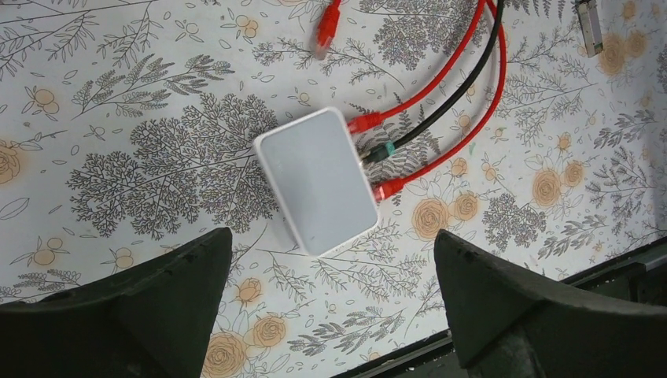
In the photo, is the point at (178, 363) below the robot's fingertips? yes
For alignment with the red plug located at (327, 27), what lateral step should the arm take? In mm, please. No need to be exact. left: 4
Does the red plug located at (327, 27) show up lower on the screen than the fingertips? no
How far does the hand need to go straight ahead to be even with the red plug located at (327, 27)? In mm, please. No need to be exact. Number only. 188
